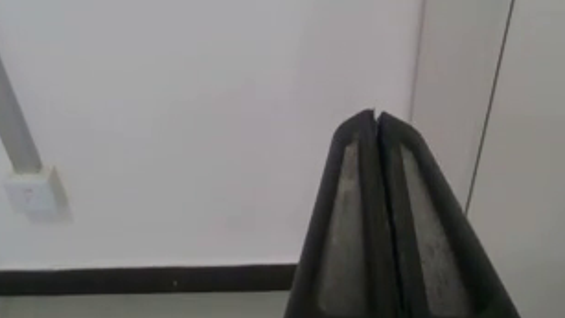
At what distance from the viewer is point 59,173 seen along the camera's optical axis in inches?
39.48

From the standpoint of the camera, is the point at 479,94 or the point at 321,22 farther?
the point at 321,22

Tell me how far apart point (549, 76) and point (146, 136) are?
24.65 inches

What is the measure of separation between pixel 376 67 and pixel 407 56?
0.049 m

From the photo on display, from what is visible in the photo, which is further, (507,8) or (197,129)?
(197,129)

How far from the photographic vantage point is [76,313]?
3.818 feet

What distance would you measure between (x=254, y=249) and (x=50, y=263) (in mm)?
380

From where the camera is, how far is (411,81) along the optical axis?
0.900 m

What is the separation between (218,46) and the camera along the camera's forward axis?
0.864 m

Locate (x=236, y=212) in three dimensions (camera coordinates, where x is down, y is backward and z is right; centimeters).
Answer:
(9.5, -107.0, -8.2)

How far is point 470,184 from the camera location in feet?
2.054

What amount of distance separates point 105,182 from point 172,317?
0.307 metres

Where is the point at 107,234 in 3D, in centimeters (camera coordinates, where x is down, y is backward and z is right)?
(13.6, -109.7, -31.4)

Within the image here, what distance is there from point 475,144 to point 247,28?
388mm

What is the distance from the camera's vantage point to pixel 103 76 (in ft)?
2.921

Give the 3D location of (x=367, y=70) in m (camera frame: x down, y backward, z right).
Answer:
(-0.132, -0.890, 0.126)

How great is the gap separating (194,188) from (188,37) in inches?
11.22

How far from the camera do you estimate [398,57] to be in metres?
0.877

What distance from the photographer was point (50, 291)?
117.2 cm

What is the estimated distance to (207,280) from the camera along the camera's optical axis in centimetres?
116.3

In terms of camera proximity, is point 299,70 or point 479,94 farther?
point 299,70
